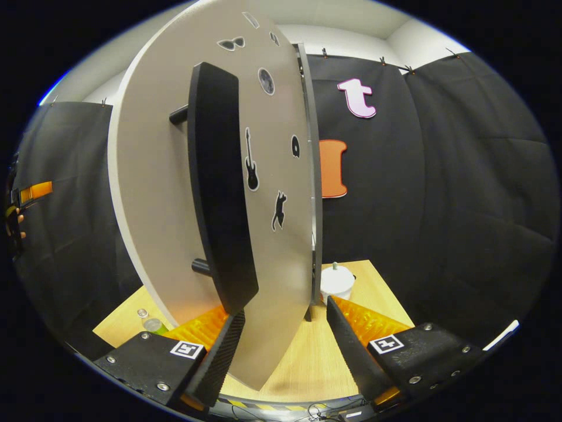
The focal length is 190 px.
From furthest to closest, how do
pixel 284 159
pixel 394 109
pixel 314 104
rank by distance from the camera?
pixel 394 109, pixel 314 104, pixel 284 159

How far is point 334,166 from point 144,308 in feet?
4.078

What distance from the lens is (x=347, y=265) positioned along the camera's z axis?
1016 mm

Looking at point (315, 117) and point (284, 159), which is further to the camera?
point (315, 117)

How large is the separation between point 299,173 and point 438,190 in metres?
0.990

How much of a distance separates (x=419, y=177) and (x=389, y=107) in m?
0.522

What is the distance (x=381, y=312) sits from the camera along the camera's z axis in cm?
55.1

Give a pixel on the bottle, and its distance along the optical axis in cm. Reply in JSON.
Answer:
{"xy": [151, 322], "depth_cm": 36.5}

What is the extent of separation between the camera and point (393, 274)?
105.4 cm

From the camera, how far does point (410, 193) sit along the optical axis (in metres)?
0.926

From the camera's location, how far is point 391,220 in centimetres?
97.9

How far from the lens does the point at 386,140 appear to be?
0.878 metres

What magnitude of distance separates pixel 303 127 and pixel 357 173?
696 millimetres

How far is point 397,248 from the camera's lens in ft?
3.314

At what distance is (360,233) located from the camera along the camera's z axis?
40.13 inches

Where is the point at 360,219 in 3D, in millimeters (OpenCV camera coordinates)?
(454, 54, 1000)

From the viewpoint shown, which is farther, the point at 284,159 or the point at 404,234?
the point at 404,234

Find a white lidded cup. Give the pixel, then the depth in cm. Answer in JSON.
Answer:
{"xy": [337, 283], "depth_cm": 61.5}

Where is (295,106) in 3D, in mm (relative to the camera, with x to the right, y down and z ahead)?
(29, -229, 307)

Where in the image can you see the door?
[161, 193]
